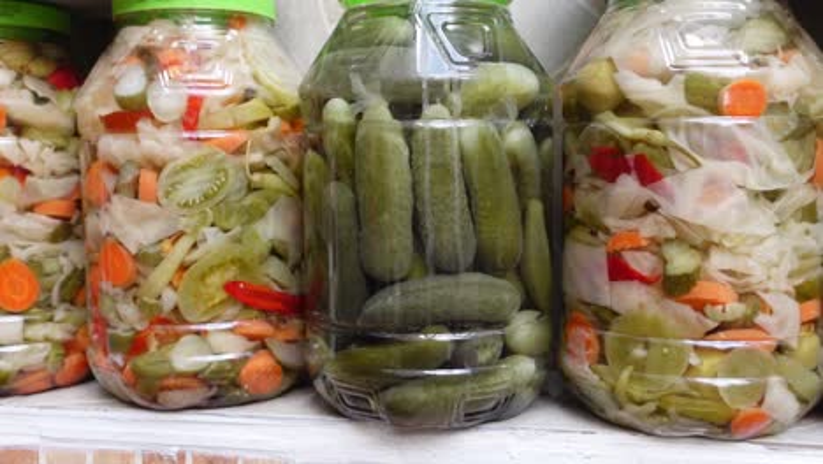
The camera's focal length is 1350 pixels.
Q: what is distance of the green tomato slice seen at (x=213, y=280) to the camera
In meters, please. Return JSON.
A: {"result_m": 0.830}
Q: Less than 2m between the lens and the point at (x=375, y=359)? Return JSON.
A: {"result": true}
